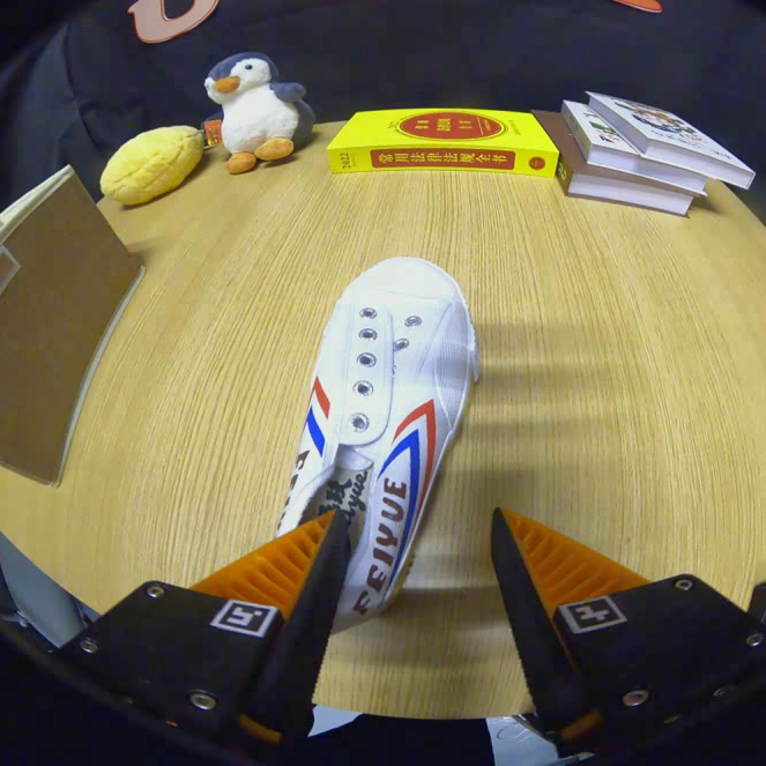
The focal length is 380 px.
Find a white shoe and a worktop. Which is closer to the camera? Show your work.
White shoe: pixel (387, 396), depth ≈ 17.3 cm
Worktop: pixel (648, 396), depth ≈ 21.0 cm
Depths: 17.3 < 21.0
Closer: white shoe
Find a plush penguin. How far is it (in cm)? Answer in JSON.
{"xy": [255, 106], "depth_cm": 35.3}
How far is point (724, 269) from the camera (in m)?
0.274
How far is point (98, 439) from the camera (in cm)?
21.5
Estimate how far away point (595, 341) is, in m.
0.234
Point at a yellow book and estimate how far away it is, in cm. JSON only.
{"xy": [443, 142], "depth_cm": 34.2}
